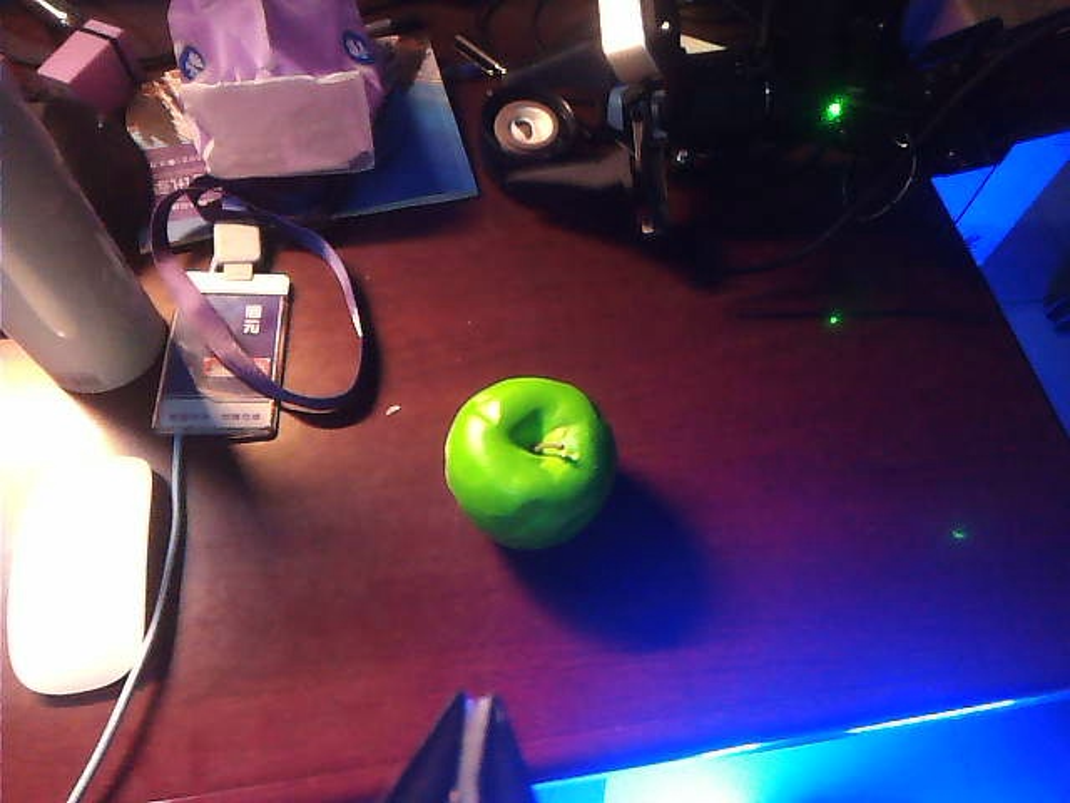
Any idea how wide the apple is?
7.9 cm
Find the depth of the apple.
34.6 cm
